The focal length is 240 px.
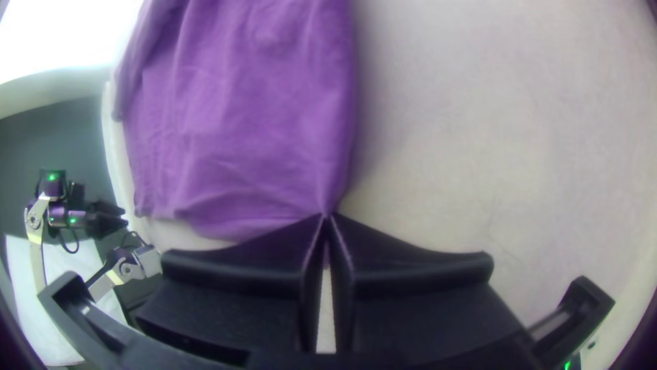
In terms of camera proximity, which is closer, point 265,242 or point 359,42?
point 265,242

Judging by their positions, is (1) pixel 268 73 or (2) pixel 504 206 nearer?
(2) pixel 504 206

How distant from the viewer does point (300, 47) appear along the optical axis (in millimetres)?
104

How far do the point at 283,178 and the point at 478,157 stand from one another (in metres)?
0.10

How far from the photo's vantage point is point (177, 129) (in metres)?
0.18

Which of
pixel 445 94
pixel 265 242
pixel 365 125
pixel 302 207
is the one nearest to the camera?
pixel 265 242

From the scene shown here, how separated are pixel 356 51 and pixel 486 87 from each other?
0.189 ft

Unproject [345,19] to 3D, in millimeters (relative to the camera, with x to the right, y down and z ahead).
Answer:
(7, -61, 91)

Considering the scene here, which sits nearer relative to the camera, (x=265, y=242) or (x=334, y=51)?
(x=265, y=242)

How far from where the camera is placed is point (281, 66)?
0.11m

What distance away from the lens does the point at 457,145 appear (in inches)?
3.36

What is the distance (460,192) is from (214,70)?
6.60 inches

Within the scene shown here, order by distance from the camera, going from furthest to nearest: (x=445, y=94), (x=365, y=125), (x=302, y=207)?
(x=302, y=207), (x=365, y=125), (x=445, y=94)

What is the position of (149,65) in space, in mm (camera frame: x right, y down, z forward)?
(-224, -114, 213)

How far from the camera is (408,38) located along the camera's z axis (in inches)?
3.38

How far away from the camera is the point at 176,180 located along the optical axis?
210 mm

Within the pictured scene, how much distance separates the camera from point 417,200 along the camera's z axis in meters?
0.10

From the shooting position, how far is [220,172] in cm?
15.5

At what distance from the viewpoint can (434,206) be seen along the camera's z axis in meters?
0.10

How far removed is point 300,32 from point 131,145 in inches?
16.64

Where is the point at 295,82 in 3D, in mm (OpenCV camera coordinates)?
(-17, -37, 112)

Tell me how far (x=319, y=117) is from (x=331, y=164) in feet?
0.07

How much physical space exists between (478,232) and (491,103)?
56 millimetres
